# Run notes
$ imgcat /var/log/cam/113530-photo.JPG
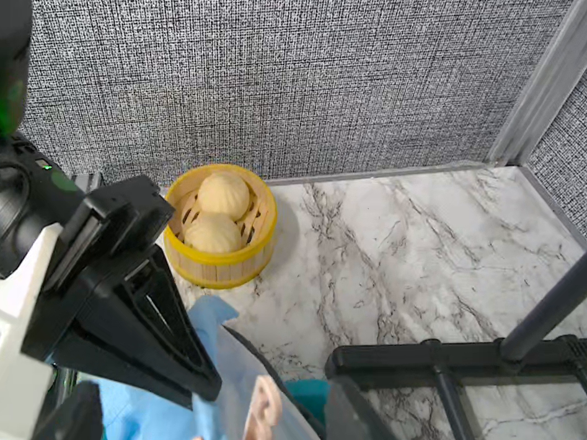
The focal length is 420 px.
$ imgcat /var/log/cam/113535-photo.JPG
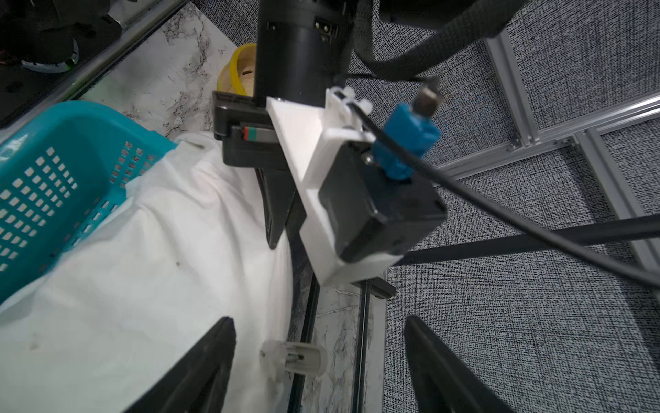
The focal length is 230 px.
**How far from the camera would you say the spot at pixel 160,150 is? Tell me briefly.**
Roughly 24.2 cm.

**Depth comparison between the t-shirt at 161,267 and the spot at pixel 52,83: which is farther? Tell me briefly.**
The spot at pixel 52,83.

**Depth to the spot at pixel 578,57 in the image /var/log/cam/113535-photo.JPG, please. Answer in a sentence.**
Its depth is about 44.2 cm.

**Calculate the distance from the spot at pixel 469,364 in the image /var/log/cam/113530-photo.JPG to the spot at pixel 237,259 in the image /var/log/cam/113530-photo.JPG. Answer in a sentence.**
I get 28.3 cm.

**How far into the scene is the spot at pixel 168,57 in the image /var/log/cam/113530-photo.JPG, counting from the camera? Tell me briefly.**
About 55.7 cm.

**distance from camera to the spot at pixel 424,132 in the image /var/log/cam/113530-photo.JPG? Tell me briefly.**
Roughly 78.1 cm.

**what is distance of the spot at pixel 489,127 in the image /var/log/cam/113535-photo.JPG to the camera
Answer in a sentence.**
It's 59.6 cm away.

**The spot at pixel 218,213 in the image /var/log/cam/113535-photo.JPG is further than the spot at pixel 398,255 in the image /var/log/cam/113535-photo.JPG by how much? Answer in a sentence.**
Depth difference is 8.8 cm.

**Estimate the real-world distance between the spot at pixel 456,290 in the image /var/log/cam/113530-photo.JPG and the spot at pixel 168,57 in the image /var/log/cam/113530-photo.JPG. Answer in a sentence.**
It's about 50.2 cm.

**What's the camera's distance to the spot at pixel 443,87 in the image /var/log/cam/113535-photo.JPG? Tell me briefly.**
Looks like 54.1 cm.

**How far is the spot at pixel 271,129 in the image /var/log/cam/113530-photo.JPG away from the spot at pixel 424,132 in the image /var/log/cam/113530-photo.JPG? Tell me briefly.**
Straight line: 27.7 cm.

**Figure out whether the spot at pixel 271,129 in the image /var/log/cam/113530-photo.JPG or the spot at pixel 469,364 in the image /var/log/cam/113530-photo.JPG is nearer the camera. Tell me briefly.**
Looks like the spot at pixel 469,364 in the image /var/log/cam/113530-photo.JPG.

